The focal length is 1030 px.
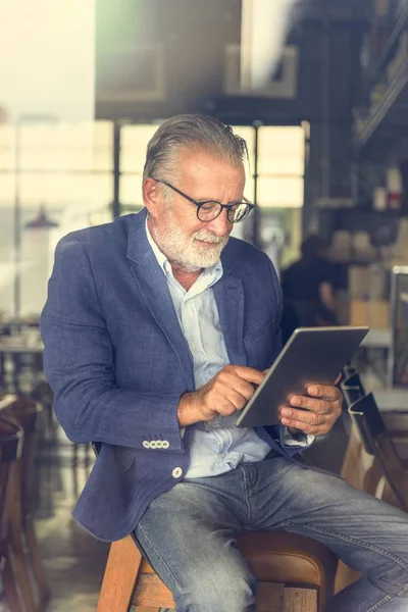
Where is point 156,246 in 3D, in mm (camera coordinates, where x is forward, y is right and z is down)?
(2447, -112, -141)

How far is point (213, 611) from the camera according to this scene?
2018 mm

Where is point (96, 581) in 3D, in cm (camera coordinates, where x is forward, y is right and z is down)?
(377, -39, 101)

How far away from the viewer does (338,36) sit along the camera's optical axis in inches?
201

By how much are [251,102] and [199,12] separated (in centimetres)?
59

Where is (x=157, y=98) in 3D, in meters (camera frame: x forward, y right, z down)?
(5.07, -0.23, -1.02)

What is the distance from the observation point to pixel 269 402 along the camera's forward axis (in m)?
2.11

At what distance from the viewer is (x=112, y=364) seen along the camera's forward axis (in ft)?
7.70

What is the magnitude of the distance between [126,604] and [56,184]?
10.1 ft

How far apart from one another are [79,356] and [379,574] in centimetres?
82

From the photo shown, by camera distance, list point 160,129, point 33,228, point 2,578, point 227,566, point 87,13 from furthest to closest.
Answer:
1. point 33,228
2. point 87,13
3. point 2,578
4. point 160,129
5. point 227,566

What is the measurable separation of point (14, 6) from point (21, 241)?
1249 mm

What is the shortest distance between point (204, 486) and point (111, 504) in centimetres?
21

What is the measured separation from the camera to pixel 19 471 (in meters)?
3.46

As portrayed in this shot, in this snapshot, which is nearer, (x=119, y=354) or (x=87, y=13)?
(x=119, y=354)

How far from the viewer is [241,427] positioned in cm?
238

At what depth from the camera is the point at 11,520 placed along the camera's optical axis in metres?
3.40

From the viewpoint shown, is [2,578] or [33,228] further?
[33,228]

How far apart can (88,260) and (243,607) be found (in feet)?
2.74

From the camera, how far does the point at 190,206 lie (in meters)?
2.40

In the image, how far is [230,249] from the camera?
266cm

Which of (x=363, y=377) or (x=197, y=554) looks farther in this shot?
(x=363, y=377)

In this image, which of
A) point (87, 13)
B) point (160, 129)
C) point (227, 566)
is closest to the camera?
point (227, 566)
